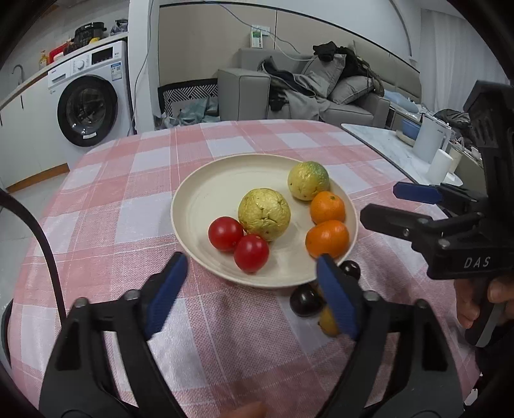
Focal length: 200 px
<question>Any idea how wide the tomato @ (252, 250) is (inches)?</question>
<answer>Approximately 1.1 inches.</answer>
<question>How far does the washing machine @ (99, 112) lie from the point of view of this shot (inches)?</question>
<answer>Looks like 38.6 inches.</answer>
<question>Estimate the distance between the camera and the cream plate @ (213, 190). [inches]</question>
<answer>9.5 inches.</answer>
